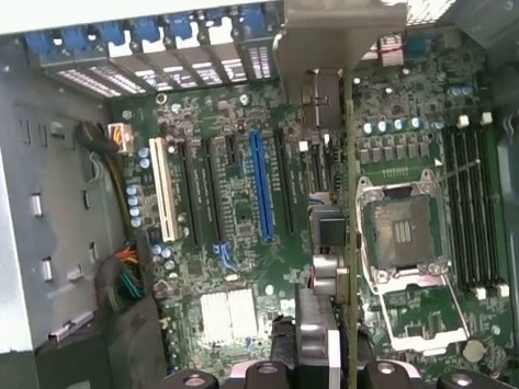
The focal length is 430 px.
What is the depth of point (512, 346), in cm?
38.4
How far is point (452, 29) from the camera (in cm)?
34.2
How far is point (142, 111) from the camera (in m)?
0.365
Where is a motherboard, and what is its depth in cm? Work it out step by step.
Location: (228, 175)
Opposite edges: (151, 250), (498, 199)
Apparent span = sqrt((498 - 151)^2 + (250 - 199)^2) = 351 px
Physical span ≈ 30.2 cm
Depth = focal length * physical span / apparent span = 430 * 30.2 / 351 = 37.0 cm
